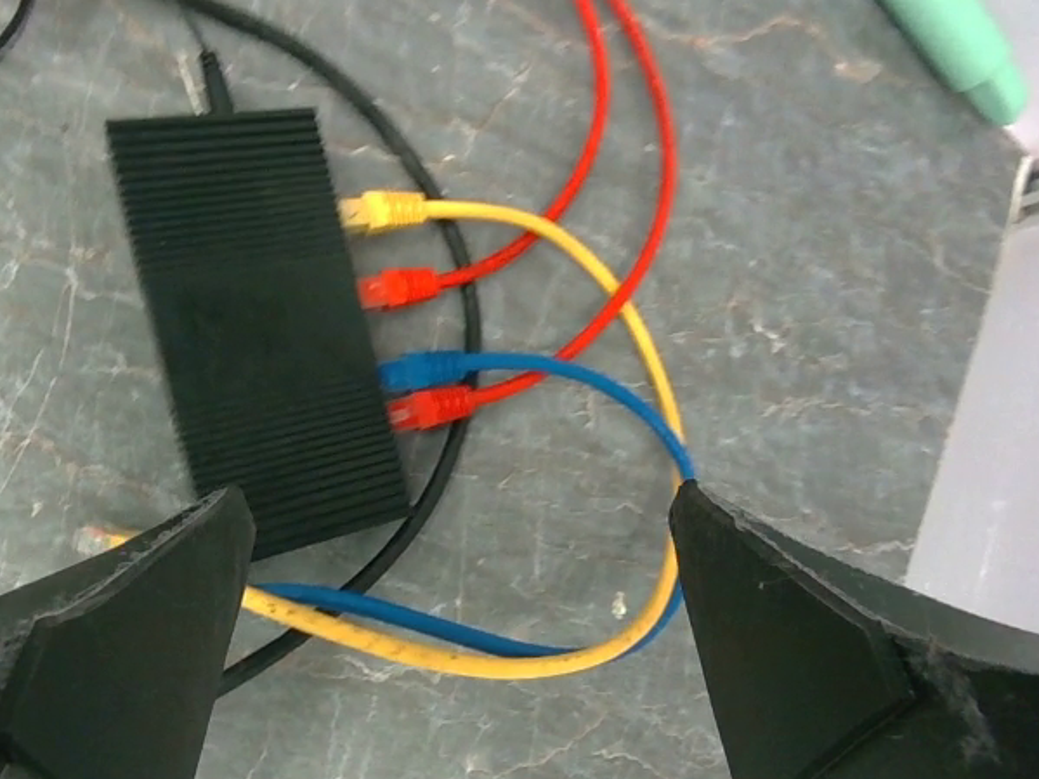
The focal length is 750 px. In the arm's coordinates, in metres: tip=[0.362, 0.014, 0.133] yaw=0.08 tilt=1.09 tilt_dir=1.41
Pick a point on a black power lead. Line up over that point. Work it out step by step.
Black power lead: at (290, 51)
Going straight down, the gripper lands at: (337, 513)
Gap right in the picture ≈ -0.017 m
Gap up in the picture ≈ 0.169 m
Picture right, in the arm's axes = (cos(yaw), sin(yaw)) = (cos(0.08), sin(0.08)) = (0.997, 0.080)
Picture up, in the arm's axes = (-sin(yaw), cos(yaw)) = (-0.080, 0.997)
Move = gap right · picture right + gap up · picture up = -0.017 · (0.997, 0.080) + 0.169 · (-0.080, 0.997) = (-0.030, 0.167) m
New position = tip + move = (0.362, 0.014) + (-0.030, 0.167) = (0.332, 0.181) m
Distance to move = √((-0.030)² + 0.167²) = 0.170 m
Lined up before the move (within 0.02 m)? 0.170 ≥ 0.02, so no
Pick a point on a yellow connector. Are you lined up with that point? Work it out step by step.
Yellow connector: at (377, 212)
Going straight down, the gripper lands at: (337, 513)
Gap right in the picture ≈ 0.012 m
Gap up in the picture ≈ 0.104 m
Picture right, in the arm's axes = (cos(yaw), sin(yaw)) = (cos(0.08), sin(0.08)) = (0.997, 0.080)
Picture up, in the arm's axes = (-sin(yaw), cos(yaw)) = (-0.080, 0.997)
Move = gap right · picture right + gap up · picture up = 0.012 · (0.997, 0.080) + 0.104 · (-0.080, 0.997) = (0.004, 0.105) m
New position = tip + move = (0.362, 0.014) + (0.004, 0.105) = (0.366, 0.119) m
Distance to move = √(0.004² + 0.105²) = 0.105 m
Lined up (within 0.02 m)? 0.105 ≥ 0.02, so no
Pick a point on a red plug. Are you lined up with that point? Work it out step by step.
Red plug: at (437, 406)
Going straight down, the gripper lands at: (337, 513)
Gap right in the picture ≈ 0.037 m
Gap up in the picture ≈ 0.038 m
Picture right, in the arm's axes = (cos(yaw), sin(yaw)) = (cos(0.08), sin(0.08)) = (0.997, 0.080)
Picture up, in the arm's axes = (-sin(yaw), cos(yaw)) = (-0.080, 0.997)
Move = gap right · picture right + gap up · picture up = 0.037 · (0.997, 0.080) + 0.038 · (-0.080, 0.997) = (0.034, 0.041) m
New position = tip + move = (0.362, 0.014) + (0.034, 0.041) = (0.396, 0.055) m
Distance to move = √(0.034² + 0.041²) = 0.053 m
Lined up (within 0.02 m)? 0.053 ≥ 0.02, so no
